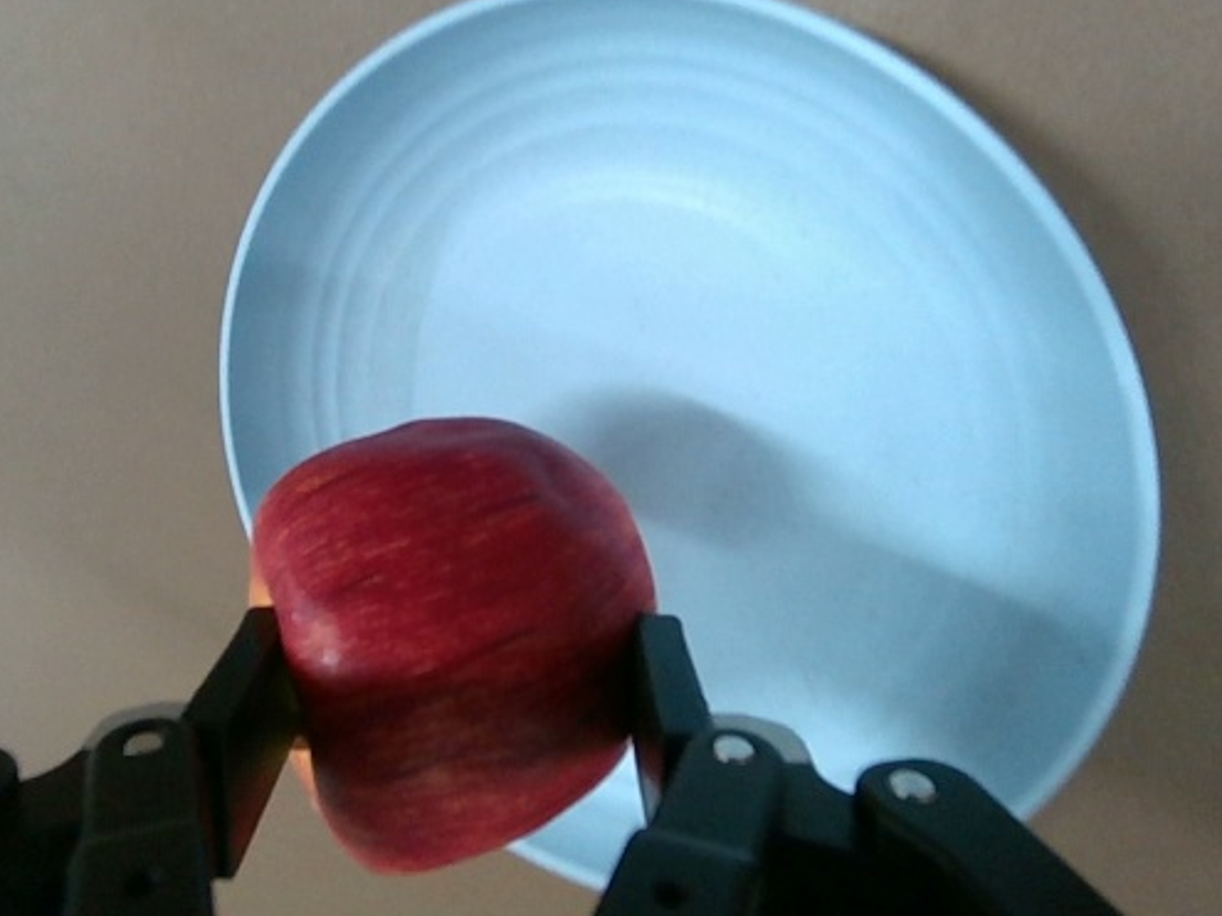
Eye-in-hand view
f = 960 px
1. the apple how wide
About 2 in.
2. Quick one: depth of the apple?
About 5 in.
